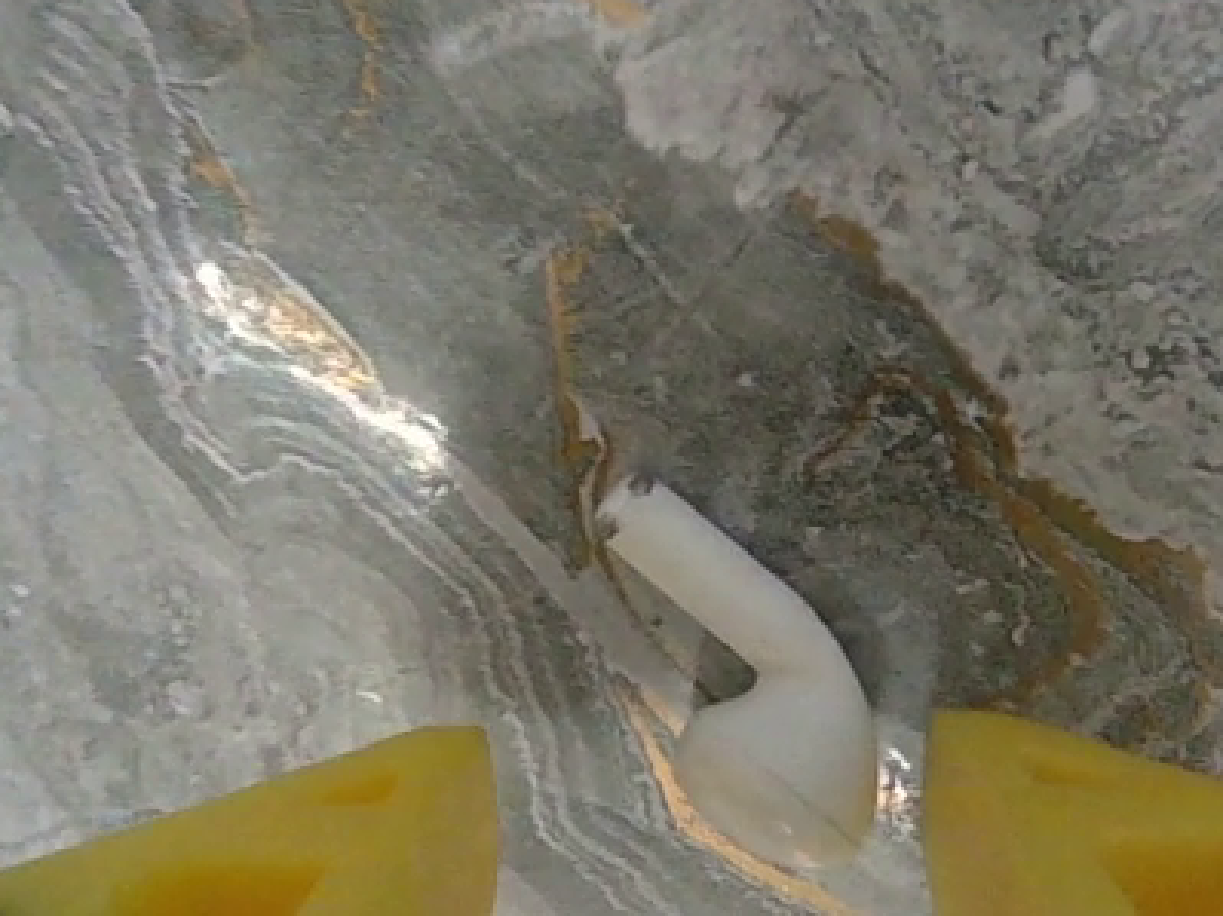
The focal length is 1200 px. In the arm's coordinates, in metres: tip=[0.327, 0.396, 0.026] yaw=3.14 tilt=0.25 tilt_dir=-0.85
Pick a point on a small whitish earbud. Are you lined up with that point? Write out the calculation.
Small whitish earbud: pixel (777, 764)
Going straight down, the gripper lands at: (713, 764)
Gap right in the picture ≈ 0.005 m
Gap up in the picture ≈ 0.001 m
Picture right, in the arm's axes = (cos(yaw), sin(yaw)) = (cos(3.14), sin(3.14)) = (-1.000, 0.002)
Picture up, in the arm's axes = (-sin(yaw), cos(yaw)) = (-0.002, -1.000)
Move = gap right · picture right + gap up · picture up = 0.005 · (-1.000, 0.002) + 0.001 · (-0.002, -1.000) = (-0.005, -0.001) m
New position = tip + move = (0.327, 0.396) + (-0.005, -0.001) = (0.322, 0.395) m
Distance to move = √((-0.005)² + (-0.001)²) = 0.005 m
Lined up (within 0.02 m)? 0.005 < 0.02, so yes
